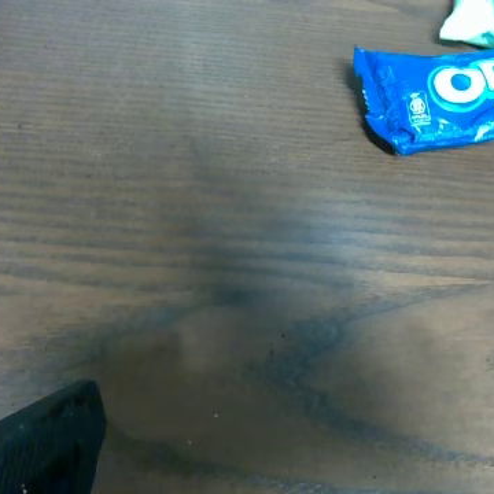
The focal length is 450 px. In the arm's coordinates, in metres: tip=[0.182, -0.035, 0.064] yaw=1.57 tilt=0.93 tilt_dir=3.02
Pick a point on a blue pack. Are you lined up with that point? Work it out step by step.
Blue pack: pixel (452, 100)
Spot straight below the gripper: (273, 432)
Error right in the image ≈ 0.076 m
Error up in the image ≈ 0.150 m
Image right, in the arm's axes = (cos(yaw), sin(yaw)) = (cos(1.57), sin(1.57)) = (0.001, 1.000)
Image up, in the arm's axes = (-sin(yaw), cos(yaw)) = (-1.000, 0.001)
Move = error right × image right + error up × image up = 0.076 × (0.001, 1.000) + 0.150 × (-1.000, 0.001) = (-0.150, 0.076) m
New position = tip + move = (0.182, -0.035) + (-0.150, 0.076) = (0.032, 0.041) m
Distance to move = √((-0.150)² + 0.076²) = 0.168 m
Lined up (within 0.02 m)? 0.168 ≥ 0.02, so no
